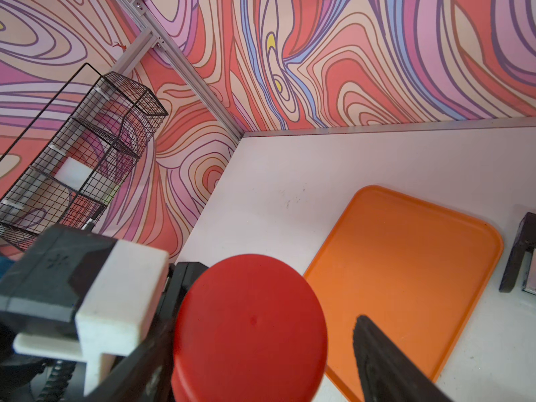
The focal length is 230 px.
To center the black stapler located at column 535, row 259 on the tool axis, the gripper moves 32.8 cm to the right and 9.6 cm down.
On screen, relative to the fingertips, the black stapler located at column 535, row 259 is higher.
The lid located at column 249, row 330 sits 1.3 cm from the gripper's fingertips.
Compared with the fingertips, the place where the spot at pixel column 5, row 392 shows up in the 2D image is lower.
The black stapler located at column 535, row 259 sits 37.6 cm from the gripper's fingertips.
